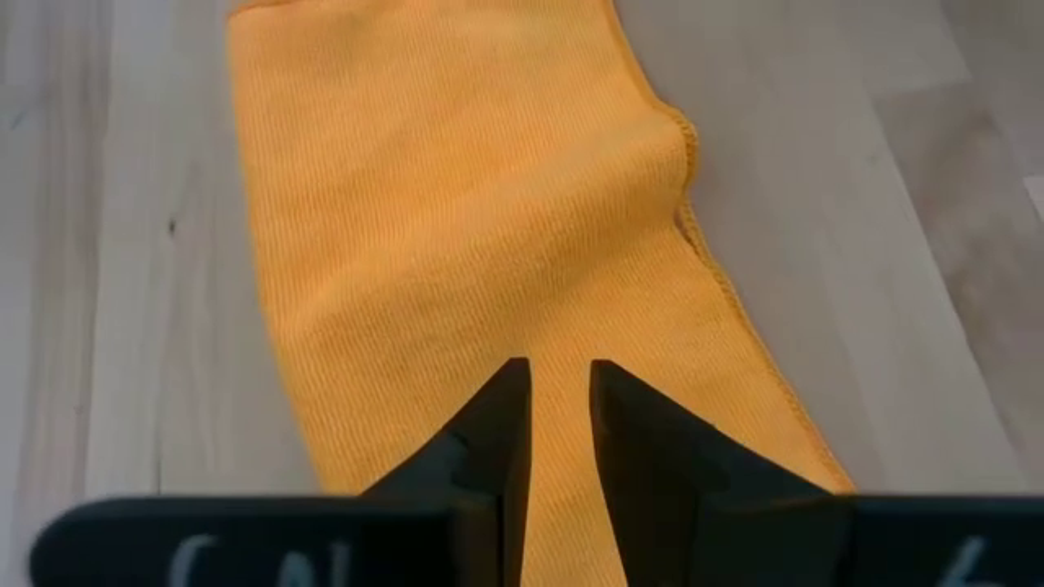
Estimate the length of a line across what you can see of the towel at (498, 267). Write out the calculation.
Physical size: about 16.8 cm
Edge pixels: (277, 361), (689, 187)
Apparent size = sqrt((689 - 277)^2 + (361 - 187)^2) = 447 px
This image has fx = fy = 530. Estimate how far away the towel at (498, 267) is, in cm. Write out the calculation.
Distance = focal length * physical size / apparent size = 530 * 16.8 / 447 = 19.9 cm
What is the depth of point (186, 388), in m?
0.20
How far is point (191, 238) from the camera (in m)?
0.22
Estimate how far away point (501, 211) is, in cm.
19.4
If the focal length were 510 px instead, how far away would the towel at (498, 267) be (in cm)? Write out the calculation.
Distance = focal length * physical size / apparent size = 510 * 16.8 / 447 = 19.2 cm
